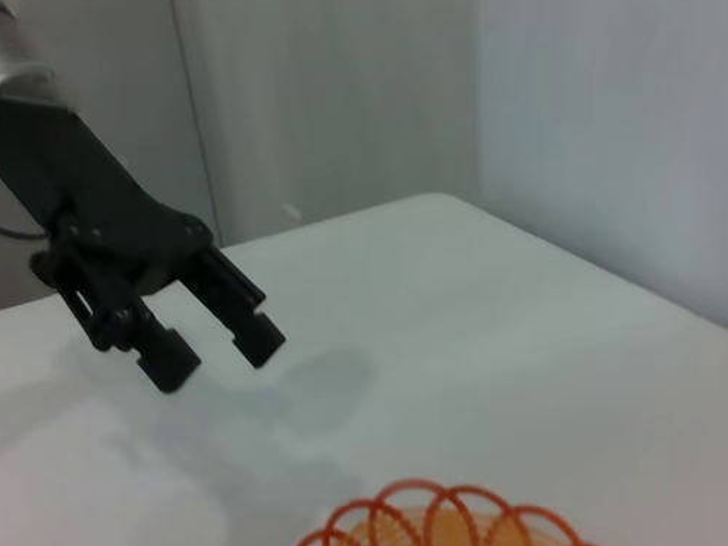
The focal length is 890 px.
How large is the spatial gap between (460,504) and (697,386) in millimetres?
238

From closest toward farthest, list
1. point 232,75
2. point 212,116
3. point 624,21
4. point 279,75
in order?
point 624,21 < point 279,75 < point 232,75 < point 212,116

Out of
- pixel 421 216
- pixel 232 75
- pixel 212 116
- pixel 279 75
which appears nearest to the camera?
pixel 421 216

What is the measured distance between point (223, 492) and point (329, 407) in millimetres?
97

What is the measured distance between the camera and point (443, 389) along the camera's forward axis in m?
0.576

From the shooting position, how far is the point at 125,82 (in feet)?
6.463

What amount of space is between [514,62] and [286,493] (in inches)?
17.92

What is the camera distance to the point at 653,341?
611mm

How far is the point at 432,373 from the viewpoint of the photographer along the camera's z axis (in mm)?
595

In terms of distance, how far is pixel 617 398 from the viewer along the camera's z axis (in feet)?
1.813

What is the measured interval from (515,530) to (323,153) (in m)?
0.987

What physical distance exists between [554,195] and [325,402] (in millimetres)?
319

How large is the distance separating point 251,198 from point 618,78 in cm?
118.5

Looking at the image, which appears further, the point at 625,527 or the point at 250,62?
the point at 250,62

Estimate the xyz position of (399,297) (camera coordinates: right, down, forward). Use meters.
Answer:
(0.028, 0.019, 0.699)

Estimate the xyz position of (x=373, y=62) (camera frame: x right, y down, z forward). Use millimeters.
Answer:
(11, -250, 1065)

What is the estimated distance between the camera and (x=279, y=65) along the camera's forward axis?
4.554ft

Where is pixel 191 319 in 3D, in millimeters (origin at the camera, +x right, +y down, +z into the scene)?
(-135, 36, 693)

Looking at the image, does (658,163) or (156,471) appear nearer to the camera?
(156,471)

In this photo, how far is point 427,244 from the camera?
2.582 ft

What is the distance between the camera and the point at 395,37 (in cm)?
99.2

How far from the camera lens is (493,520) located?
384mm

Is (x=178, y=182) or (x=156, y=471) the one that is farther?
(x=178, y=182)
